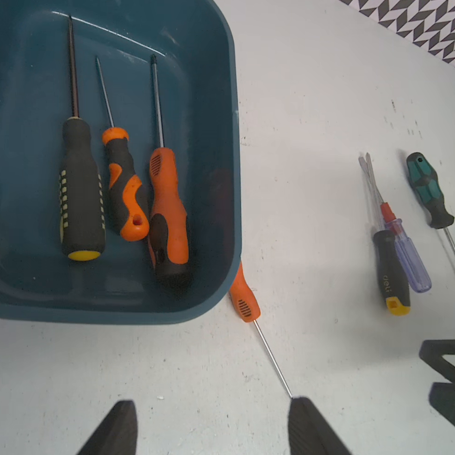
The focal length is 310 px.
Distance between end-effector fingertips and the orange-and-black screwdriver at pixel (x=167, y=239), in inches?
5.1 in.
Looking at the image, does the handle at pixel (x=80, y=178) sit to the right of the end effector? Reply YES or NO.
NO.
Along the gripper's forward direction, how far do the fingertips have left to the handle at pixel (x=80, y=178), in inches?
5.3 in.
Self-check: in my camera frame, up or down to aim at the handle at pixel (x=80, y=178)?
Up.
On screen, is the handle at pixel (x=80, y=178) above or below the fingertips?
Above.
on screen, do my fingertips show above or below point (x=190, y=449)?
Above.
